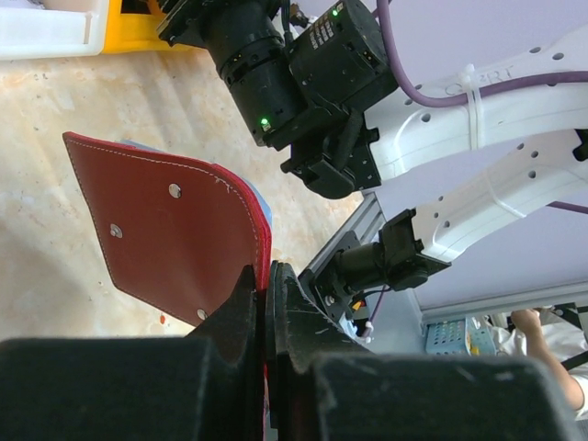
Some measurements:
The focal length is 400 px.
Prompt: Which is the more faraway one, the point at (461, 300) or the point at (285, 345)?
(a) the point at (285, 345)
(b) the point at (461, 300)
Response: b

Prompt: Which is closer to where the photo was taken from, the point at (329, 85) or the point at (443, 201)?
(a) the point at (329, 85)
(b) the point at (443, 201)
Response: a

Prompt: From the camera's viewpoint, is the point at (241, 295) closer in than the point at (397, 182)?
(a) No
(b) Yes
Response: b

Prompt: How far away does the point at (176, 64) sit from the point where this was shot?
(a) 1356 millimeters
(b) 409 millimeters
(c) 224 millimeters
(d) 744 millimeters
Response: b

